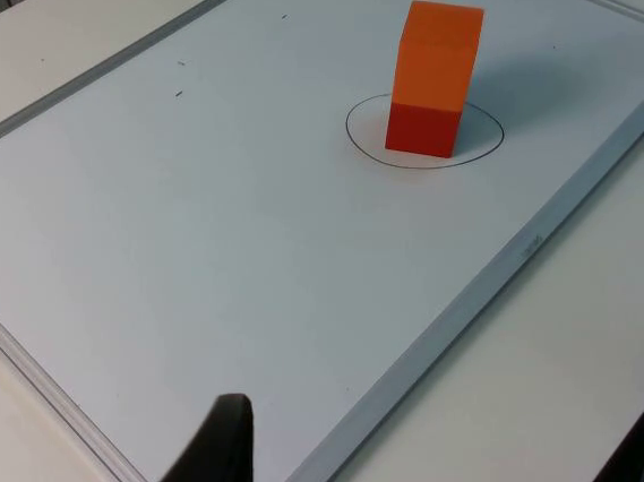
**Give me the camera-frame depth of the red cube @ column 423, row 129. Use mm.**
507 millimetres

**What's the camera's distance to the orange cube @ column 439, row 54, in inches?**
17.8 inches

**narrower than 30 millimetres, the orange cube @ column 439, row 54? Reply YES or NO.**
NO

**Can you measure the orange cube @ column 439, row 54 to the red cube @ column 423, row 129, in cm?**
6.7 centimetres

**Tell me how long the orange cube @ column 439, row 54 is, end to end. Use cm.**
10.8 centimetres

